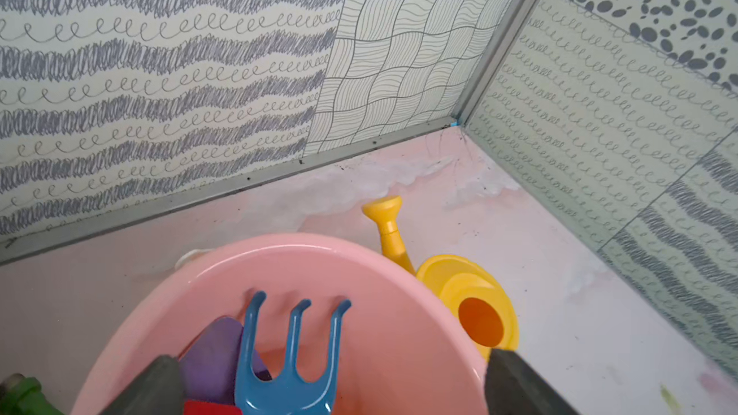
- What's the left/right, up/down, in/out move that gets the jaws onto the pink bucket at x=411, y=409?
[1] left by 0.054 metres / down by 0.178 metres / forward by 0.101 metres
[2] left by 0.054 metres / up by 0.178 metres / forward by 0.101 metres
[3] right by 0.054 metres / down by 0.178 metres / forward by 0.101 metres
[4] right by 0.054 metres / up by 0.178 metres / forward by 0.101 metres
- [3]
- Relative to the hand, does the blue fork at x=286, y=406 fall on the left or right?
[1] left
[2] right
- [1]
- What's the vertical misalignment between the gripper heading and the blue fork at x=286, y=406, seen in the wrist cam?
[1] down by 0.164 metres
[2] up by 0.164 metres
- [1]
- How far should I advance the hand so its fingertips are level with the blue fork at x=286, y=406?
[1] 0.046 metres
[2] 0.094 metres
- [2]
